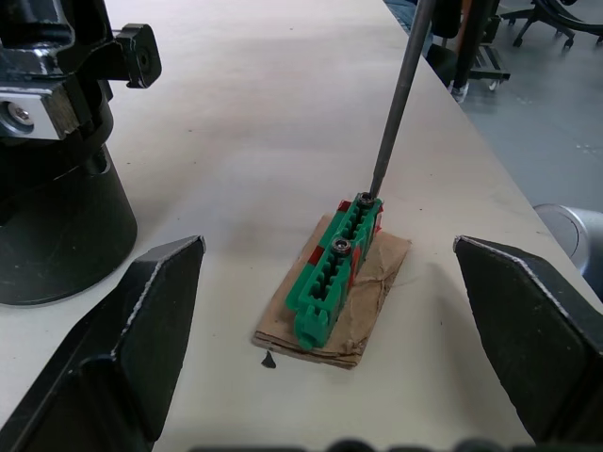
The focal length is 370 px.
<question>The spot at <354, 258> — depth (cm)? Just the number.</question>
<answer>10.0</answer>
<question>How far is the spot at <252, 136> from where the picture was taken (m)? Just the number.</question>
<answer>0.167</answer>
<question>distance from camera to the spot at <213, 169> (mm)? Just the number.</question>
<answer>148</answer>
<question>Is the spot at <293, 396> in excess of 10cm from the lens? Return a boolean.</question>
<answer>False</answer>
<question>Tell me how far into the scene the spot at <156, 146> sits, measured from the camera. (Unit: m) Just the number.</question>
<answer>0.161</answer>
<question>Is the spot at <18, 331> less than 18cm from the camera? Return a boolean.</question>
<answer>True</answer>
